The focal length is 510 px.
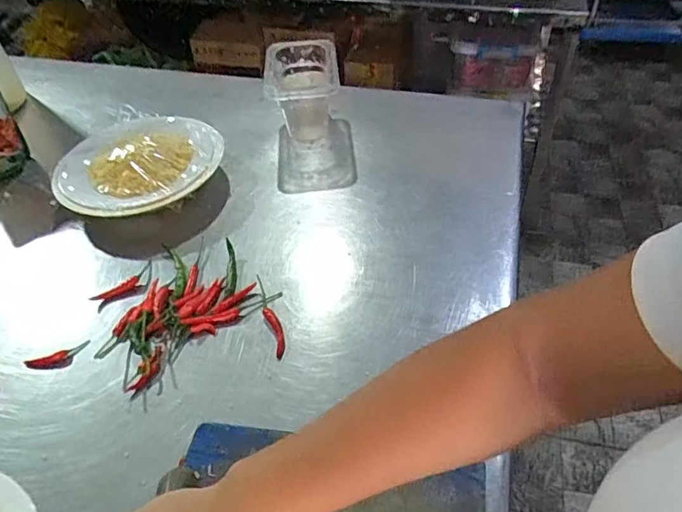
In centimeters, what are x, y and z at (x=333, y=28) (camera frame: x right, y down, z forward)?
(-2.3, -76.3, 171.2)

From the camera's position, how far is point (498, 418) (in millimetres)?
301

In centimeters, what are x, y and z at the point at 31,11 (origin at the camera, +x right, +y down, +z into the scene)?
(-125.7, -99.6, 214.0)

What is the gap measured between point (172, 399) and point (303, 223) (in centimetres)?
27.2

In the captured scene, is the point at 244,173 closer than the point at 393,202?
No

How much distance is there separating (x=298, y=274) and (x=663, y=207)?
2.130 m

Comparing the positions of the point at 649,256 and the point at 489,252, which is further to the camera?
the point at 489,252

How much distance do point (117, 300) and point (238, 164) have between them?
11.02 inches

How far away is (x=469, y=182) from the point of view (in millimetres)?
708

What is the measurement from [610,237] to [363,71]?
1180mm

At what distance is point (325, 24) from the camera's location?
1.690 meters

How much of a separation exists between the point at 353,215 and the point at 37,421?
1.317ft

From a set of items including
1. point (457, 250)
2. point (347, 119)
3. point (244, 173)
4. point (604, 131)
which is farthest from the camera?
point (604, 131)

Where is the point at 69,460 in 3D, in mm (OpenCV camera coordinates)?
(-235, 178, 451)

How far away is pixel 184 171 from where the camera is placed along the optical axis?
0.706 meters

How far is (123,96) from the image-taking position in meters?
0.946

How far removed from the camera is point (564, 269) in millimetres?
1855

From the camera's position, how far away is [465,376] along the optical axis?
299 mm

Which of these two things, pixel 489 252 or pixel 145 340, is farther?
pixel 489 252

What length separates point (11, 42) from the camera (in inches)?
91.88

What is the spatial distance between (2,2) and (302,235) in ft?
7.501

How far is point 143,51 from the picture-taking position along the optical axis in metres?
1.942

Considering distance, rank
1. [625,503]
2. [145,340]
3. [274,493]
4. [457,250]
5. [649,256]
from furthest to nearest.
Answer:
[457,250]
[145,340]
[274,493]
[649,256]
[625,503]
